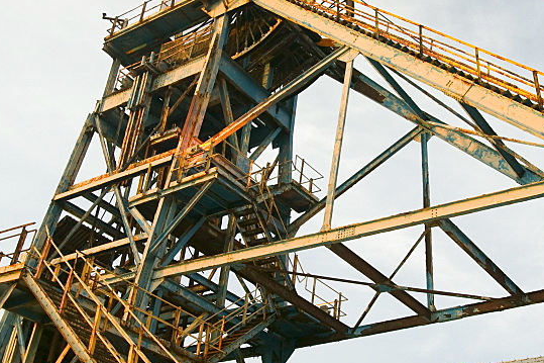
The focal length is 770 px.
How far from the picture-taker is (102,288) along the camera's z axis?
17.9 m

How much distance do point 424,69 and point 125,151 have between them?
9857 mm

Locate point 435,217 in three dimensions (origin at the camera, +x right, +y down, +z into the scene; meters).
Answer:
(2.95, 0.66, 13.66)

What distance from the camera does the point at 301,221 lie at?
63.3 ft

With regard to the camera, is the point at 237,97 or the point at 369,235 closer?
the point at 369,235

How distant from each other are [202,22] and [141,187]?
550 cm

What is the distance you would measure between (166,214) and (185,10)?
299 inches

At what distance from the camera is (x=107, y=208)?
21.9 metres

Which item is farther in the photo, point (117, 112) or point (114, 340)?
point (117, 112)

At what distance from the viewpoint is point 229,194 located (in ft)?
61.0

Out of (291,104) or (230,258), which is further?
(291,104)

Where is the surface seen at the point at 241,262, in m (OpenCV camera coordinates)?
(-0.65, 1.76, 16.90)

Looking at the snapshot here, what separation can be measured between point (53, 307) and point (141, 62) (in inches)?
404

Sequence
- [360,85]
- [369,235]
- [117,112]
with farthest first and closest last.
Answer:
[117,112], [360,85], [369,235]

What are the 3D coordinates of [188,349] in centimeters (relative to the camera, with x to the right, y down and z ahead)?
(-188, 381, 1781)

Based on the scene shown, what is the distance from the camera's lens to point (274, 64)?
22.8 metres

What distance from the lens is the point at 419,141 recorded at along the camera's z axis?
16942 millimetres

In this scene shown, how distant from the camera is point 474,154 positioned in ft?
51.1

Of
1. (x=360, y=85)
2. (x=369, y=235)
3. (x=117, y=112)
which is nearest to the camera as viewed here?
(x=369, y=235)

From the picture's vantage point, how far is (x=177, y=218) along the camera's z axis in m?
18.3

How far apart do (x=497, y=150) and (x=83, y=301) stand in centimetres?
891

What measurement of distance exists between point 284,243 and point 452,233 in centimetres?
351

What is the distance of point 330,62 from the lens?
18111 mm
